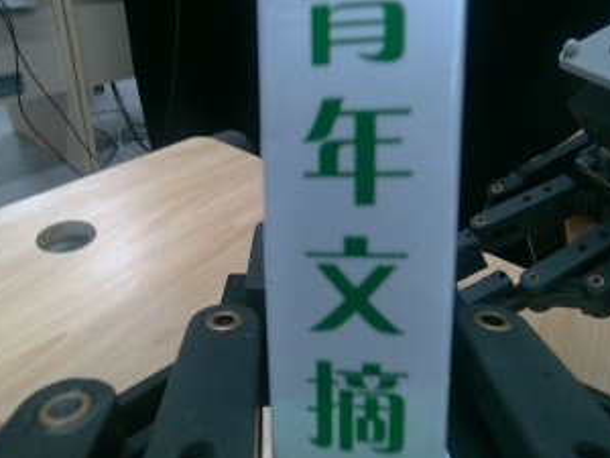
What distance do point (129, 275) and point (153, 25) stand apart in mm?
1167

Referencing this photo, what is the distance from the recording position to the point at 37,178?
1586mm

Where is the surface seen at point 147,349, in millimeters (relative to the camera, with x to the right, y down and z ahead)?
(-109, 83, 299)

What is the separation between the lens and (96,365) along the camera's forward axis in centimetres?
28.4

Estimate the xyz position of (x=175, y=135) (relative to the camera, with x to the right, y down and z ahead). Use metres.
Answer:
(-0.445, -0.322, 1.497)

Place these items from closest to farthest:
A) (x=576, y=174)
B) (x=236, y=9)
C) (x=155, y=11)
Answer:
(x=576, y=174) < (x=155, y=11) < (x=236, y=9)

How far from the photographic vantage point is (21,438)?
0.053 meters

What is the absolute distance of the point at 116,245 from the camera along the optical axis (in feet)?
1.269

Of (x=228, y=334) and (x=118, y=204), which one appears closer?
(x=228, y=334)

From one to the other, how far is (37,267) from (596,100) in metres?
0.387

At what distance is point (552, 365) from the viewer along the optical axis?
0.220ft

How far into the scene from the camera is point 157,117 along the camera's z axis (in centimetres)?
145.2

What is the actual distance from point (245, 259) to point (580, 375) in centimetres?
27.3

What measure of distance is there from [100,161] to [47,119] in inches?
10.11

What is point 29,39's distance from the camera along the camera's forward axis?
128.0 centimetres

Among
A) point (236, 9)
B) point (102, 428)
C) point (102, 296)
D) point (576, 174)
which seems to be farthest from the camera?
point (236, 9)

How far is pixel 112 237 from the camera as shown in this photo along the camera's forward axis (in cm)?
39.5

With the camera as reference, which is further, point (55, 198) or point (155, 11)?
point (155, 11)

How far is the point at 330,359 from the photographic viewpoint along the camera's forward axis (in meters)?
0.061

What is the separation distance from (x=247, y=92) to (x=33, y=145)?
0.949 meters

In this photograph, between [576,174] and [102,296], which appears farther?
[102,296]

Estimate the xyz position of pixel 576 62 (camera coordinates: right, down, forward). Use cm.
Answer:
(10.8, -6.6, 17.8)

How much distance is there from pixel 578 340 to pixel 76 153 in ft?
5.578
